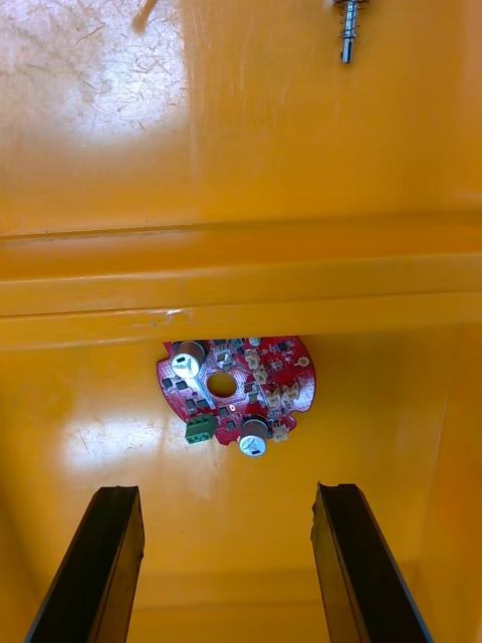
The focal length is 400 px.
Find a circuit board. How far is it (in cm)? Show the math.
Position in the image: (271, 380)
Opposite edges: (165, 395), (314, 386)
Span in pixels = sqrt((314 - 165)^2 + (395 - 386)^2) = 149 px
True span ≈ 8.9 cm
Distance from the camera = focal length * true span / span in pixels = 400 * 8.9 / 149 = 23.9 cm
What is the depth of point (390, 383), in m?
0.239
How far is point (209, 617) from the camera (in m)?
0.315
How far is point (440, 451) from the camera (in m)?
0.256
